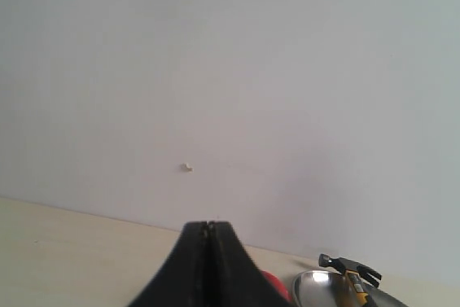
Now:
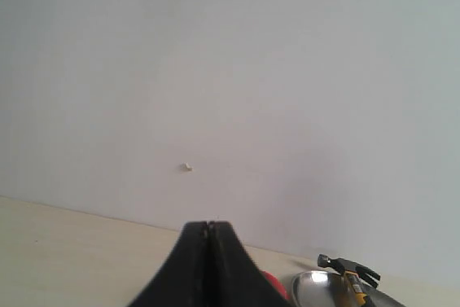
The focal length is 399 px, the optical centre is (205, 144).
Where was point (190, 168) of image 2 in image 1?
[190, 169]
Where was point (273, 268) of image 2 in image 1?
[274, 268]
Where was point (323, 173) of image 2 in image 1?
[324, 172]
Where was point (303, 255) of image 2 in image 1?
[304, 255]
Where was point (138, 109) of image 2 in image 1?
[137, 109]
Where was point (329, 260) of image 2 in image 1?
[330, 260]
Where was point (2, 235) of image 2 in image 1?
[2, 236]
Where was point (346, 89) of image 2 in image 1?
[346, 88]
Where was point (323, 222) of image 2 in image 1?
[324, 222]
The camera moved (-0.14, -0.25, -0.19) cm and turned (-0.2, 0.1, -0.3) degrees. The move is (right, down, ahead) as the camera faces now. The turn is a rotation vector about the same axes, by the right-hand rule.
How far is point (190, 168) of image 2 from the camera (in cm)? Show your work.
Match in image 1: (190, 169)
Lens distortion: small
With the camera's turn undone = (190, 169) rotated by (0.2, -0.1, 0.3) degrees = (189, 168)
Disparity in x = 189 - 190 = -1 px, too small to triangulate
Depth ~ 69.7 cm
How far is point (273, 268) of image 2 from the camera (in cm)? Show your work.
Match in image 1: (274, 268)
Lens distortion: small
With the camera's turn undone = (274, 268) rotated by (0.2, -0.1, 0.3) degrees = (273, 267)
Disparity in y = 267 - 268 = -1 px, too small to triangulate
Depth ~ 72.5 cm
